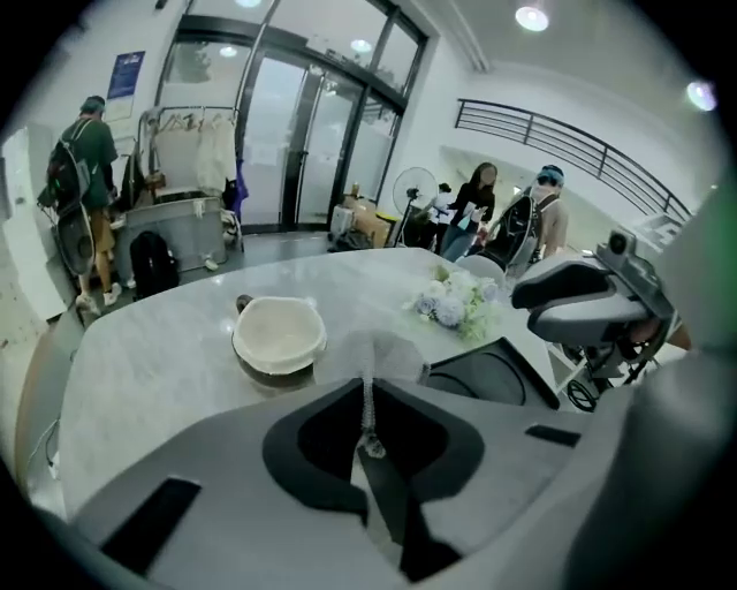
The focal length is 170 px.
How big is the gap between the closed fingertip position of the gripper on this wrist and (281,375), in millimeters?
88

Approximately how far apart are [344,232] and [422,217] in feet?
5.206

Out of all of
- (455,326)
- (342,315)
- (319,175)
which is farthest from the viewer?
(319,175)

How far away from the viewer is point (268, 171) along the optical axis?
1824 mm

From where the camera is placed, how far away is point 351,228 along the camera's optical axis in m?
2.444

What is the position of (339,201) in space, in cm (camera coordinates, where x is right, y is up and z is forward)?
(-45.8, 159.1, 273.4)

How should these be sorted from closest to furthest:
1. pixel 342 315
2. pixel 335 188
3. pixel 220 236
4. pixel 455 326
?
pixel 342 315 < pixel 455 326 < pixel 220 236 < pixel 335 188

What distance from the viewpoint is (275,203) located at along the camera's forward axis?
215.7cm

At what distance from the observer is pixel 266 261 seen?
177.0cm

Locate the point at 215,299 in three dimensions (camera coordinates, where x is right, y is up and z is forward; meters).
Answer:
(-0.255, -0.008, 0.242)

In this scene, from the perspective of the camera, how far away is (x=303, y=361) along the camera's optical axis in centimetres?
14.5

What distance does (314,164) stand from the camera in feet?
7.037

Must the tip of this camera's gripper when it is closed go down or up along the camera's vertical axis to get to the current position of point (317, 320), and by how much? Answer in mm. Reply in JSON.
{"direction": "up", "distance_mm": 24}

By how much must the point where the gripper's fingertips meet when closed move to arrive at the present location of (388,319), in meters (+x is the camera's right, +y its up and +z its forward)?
(0.034, 0.006, 0.212)

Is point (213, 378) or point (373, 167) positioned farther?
point (373, 167)

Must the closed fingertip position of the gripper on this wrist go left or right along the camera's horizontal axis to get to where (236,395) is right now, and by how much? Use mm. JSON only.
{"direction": "left", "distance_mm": 148}

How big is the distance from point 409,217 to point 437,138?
6.421 feet

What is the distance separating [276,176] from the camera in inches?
76.24

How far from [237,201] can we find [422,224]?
2903mm

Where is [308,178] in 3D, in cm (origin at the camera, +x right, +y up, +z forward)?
(-85.3, 171.6, 221.1)

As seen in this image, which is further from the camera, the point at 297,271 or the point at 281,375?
the point at 297,271

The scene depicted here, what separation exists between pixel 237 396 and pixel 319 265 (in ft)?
1.086

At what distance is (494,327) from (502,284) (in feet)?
2.091

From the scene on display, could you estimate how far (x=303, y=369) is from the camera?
148 mm

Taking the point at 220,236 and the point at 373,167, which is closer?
the point at 220,236

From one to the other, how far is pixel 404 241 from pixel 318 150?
2.203m

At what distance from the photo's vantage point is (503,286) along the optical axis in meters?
0.839
